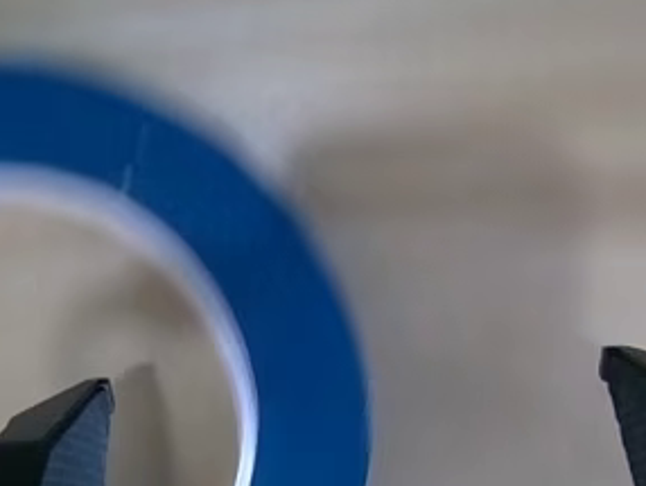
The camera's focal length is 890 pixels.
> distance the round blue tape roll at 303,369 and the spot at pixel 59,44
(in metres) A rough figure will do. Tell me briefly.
I get 0.07 m.
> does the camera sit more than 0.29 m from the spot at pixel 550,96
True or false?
False
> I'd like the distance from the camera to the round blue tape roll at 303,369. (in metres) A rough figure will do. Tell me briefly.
Looks like 0.16 m.
